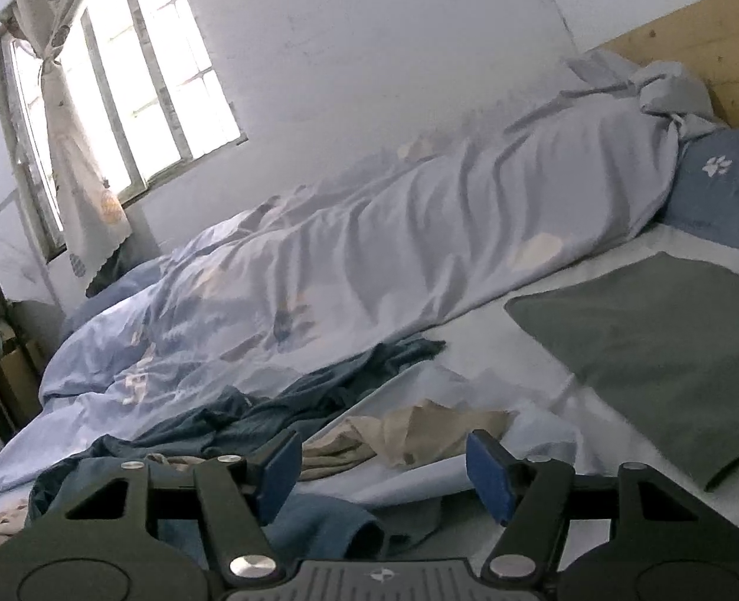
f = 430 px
I'm wondering how far point [334, 165] is from point [676, 240]. Give it in meters. Digits only.

1.002

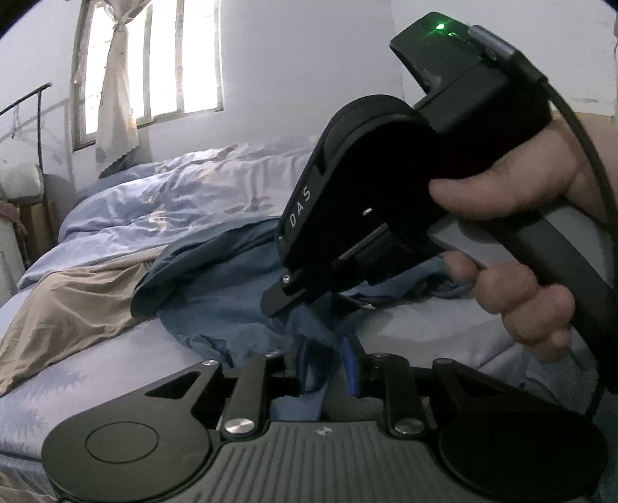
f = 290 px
I'm wondering how far point [554, 144] is from point [120, 338]. Give it in meters. Digits only.

0.457

